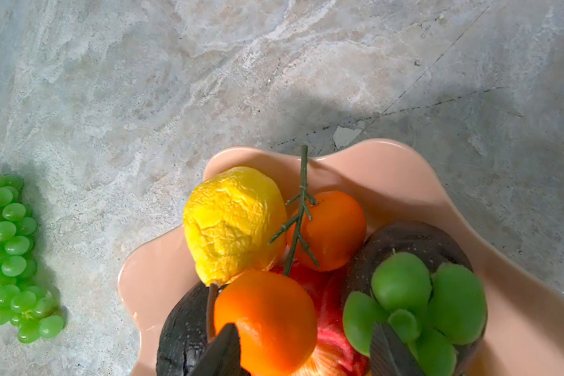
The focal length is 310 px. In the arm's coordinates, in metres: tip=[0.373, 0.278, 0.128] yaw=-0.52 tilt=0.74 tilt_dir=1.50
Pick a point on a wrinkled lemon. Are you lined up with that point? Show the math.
Wrinkled lemon: at (233, 222)
Going straight down, the gripper lands at: (340, 303)
Error right in the image ≈ -0.047 m
Error up in the image ≈ 0.034 m
Image right, in the arm's axes = (cos(yaw), sin(yaw)) = (cos(-0.52), sin(-0.52)) = (0.868, -0.497)
Image up, in the arm's axes = (-sin(yaw), cos(yaw)) = (0.497, 0.868)
Move = error right × image right + error up × image up = -0.047 × (0.868, -0.497) + 0.034 × (0.497, 0.868) = (-0.024, 0.053) m
Goal = tip + move = (0.373, 0.278) + (-0.024, 0.053) = (0.349, 0.331) m
Distance to move = √((-0.024)² + 0.053²) = 0.058 m
Lined up (within 0.02 m)? 0.058 ≥ 0.02, so no
